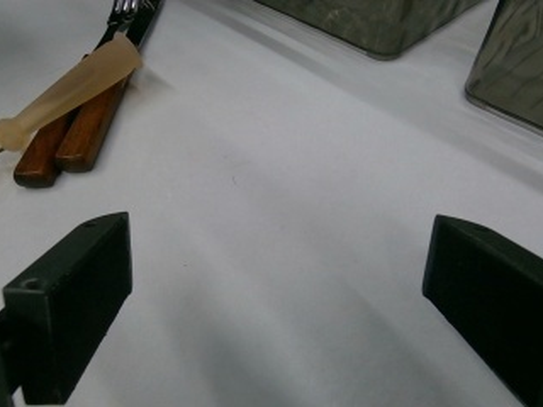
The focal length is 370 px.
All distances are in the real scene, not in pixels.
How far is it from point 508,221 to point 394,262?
1.79 inches

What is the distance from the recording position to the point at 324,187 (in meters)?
0.151

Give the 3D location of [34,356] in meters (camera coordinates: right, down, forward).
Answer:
(-0.039, 0.025, 0.057)

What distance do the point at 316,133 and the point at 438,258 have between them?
0.313ft

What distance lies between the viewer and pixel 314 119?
0.580 feet

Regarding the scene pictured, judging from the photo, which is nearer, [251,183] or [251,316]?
[251,316]

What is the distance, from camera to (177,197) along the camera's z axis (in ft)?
0.498

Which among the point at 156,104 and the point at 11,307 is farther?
the point at 156,104

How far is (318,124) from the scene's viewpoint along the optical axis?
0.572 feet

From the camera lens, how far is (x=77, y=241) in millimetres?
73

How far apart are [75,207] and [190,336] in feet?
0.260

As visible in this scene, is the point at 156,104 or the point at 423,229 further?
the point at 156,104

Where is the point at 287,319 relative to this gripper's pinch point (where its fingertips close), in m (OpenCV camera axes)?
(0.006, 0.031, 0.006)

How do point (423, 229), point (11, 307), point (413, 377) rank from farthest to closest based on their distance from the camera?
point (423, 229), point (413, 377), point (11, 307)

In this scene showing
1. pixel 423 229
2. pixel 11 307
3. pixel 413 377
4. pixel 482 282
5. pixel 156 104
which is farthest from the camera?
pixel 156 104

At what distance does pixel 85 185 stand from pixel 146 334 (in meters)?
0.078

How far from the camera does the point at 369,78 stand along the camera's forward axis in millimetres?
194

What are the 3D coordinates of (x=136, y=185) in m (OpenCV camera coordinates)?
(-0.059, -0.008, 0.157)

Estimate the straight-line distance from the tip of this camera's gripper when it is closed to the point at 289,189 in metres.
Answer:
0.042

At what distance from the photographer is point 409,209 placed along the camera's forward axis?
143mm

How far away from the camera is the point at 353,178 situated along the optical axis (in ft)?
0.504

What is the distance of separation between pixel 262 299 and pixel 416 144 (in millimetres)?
95

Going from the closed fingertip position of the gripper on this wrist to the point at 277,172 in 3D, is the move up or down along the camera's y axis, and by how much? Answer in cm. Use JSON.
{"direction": "up", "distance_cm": 2.0}

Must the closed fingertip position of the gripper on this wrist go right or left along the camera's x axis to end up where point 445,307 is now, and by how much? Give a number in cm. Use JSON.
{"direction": "right", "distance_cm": 4.0}

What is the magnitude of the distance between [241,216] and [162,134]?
0.065 metres

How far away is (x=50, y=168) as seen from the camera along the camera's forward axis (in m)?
0.156

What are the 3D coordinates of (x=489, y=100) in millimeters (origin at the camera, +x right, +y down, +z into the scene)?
(96, -46, 171)
